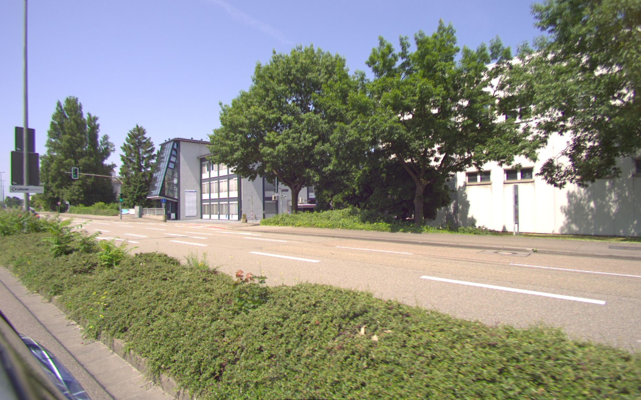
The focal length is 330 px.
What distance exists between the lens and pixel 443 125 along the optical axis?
1710 cm

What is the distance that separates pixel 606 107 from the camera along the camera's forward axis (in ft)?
40.7

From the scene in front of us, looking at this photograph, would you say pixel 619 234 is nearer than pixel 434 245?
No

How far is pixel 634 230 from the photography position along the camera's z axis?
68.6 feet

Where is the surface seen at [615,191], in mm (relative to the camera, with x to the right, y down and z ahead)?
(19397, -460, 21551)

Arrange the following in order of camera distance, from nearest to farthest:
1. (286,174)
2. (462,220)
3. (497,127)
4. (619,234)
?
(497,127) < (619,234) < (462,220) < (286,174)

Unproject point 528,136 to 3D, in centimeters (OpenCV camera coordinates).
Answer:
(1036, -296, 1617)

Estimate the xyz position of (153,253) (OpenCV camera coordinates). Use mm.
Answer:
(-5265, 1716, 10790)

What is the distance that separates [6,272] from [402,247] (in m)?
12.1

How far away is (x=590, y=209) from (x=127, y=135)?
236 ft

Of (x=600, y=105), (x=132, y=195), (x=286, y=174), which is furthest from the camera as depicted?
(x=132, y=195)

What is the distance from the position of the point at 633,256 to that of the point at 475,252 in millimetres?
4249

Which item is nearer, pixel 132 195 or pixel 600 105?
pixel 600 105

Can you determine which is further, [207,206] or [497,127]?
[207,206]

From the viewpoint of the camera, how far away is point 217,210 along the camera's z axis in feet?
178

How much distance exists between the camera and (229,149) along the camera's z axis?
91.8ft

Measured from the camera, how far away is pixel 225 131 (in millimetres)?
29565

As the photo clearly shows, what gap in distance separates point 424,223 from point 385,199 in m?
2.95

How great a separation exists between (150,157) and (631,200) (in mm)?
70482

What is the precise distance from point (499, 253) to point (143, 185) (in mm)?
67618

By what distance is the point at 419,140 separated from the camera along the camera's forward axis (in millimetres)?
18087

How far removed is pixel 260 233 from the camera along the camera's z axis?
21538 millimetres

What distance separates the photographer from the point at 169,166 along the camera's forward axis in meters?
62.0
